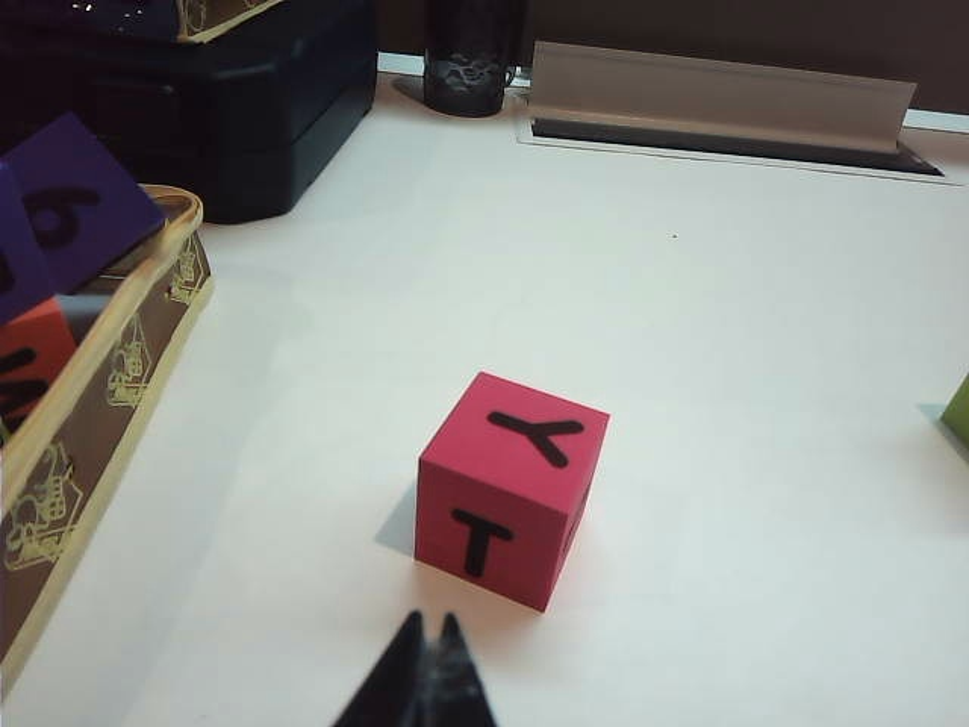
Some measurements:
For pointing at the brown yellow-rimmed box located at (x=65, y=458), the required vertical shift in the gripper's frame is down.
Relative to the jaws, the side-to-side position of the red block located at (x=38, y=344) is 0.156 m left.
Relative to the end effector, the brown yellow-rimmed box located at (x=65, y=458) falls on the left.
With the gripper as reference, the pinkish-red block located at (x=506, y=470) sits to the right.
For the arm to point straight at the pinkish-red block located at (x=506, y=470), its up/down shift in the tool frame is 0.051 m down.
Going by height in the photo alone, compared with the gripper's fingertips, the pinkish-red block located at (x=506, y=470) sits higher.
